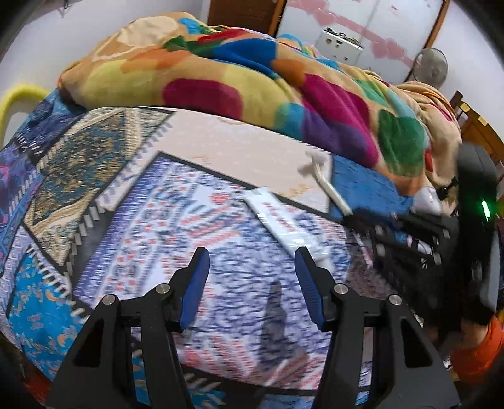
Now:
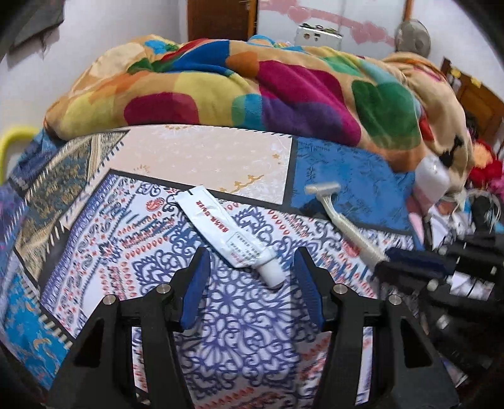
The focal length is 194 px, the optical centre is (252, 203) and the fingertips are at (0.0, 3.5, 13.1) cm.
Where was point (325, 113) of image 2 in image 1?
[355, 137]
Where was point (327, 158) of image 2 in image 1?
[356, 178]
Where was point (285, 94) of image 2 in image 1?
[324, 111]
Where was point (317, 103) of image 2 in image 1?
[350, 126]
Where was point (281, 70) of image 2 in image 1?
[323, 88]
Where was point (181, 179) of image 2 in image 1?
[244, 177]
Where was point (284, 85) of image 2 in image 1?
[325, 102]
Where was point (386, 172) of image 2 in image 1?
[395, 196]
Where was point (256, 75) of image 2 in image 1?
[300, 86]
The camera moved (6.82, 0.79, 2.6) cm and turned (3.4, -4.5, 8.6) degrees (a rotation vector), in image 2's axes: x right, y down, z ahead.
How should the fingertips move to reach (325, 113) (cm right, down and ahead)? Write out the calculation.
Same point in image 1: (355, 137)
Lens distortion: too large to triangulate
Depth by eye ≈ 23.4 cm
Right of the camera ≈ 10.1 cm
Down from the camera ≈ -12.3 cm
From the fingertips = (right, down, depth) − fingertips = (10.1, -12.3, 23.4) − (0.0, 3.5, 13.1) = (10.1, -15.8, 10.3) cm
Between the fingers? no
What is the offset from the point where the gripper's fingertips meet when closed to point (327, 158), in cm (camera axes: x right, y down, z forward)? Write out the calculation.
Same point in image 1: (356, 178)
Lens distortion: too large to triangulate
Depth by eye ≈ 19.4 cm
Right of the camera ≈ 8.1 cm
Down from the camera ≈ -4.8 cm
From the fingertips = (right, down, depth) − fingertips = (8.1, -4.8, 19.4) − (0.0, 3.5, 13.1) = (8.1, -8.3, 6.3) cm
Between the fingers? no
